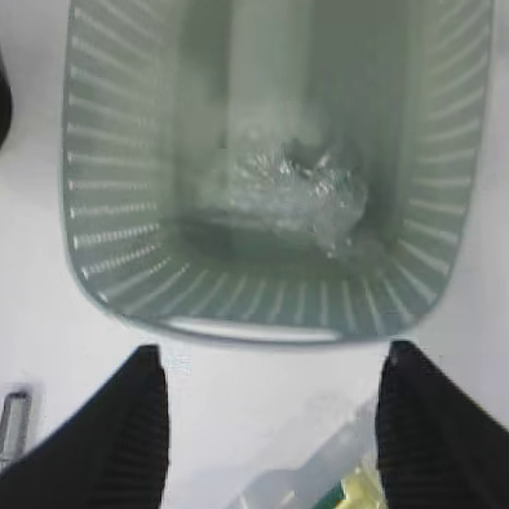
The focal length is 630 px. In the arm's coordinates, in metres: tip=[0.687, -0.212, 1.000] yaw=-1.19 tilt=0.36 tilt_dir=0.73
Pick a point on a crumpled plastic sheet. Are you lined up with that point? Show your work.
Crumpled plastic sheet: at (293, 186)
Going straight down, the gripper lands at: (311, 246)
Error right in the picture ~ -0.007 m
Error up in the picture ~ 0.030 m
Picture right, in the arm's axes = (cos(yaw), sin(yaw)) = (cos(-1.19), sin(-1.19)) = (0.372, -0.928)
Picture up, in the arm's axes = (-sin(yaw), cos(yaw)) = (0.928, 0.372)
Move = error right * picture right + error up * picture up = -0.007 * (0.372, -0.928) + 0.030 * (0.928, 0.372) = (0.025, 0.018) m
Goal = tip + move = (0.687, -0.212) + (0.025, 0.018) = (0.712, -0.194) m
Distance to move = sqrt(0.025**2 + 0.018**2) = 0.031 m
Lined up (within 0.02 m)? 0.031 >= 0.02, so no
